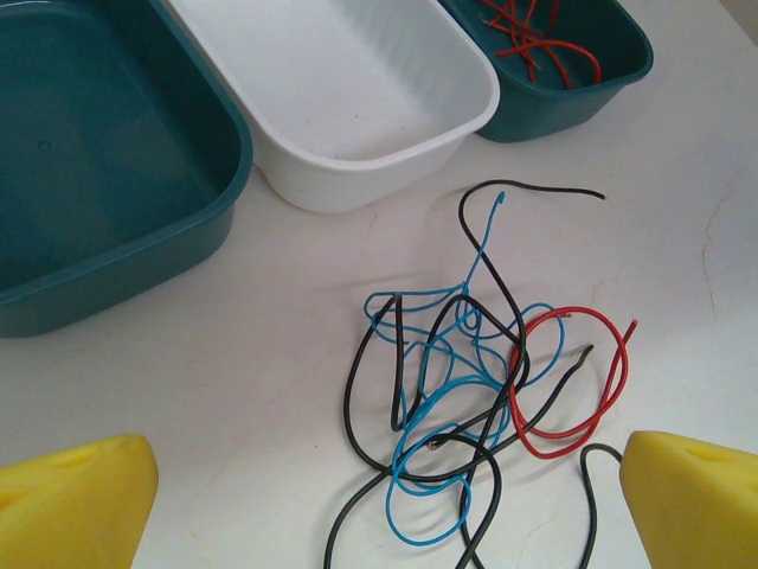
Of the two sideways gaps around the dark teal plastic tray @ (x=127, y=147), is the gap to the left border the larger one? -> No
If I push the dark teal plastic tray @ (x=127, y=147) from its left side, will it move away from the centre or toward the centre of the photo? -> Toward the centre
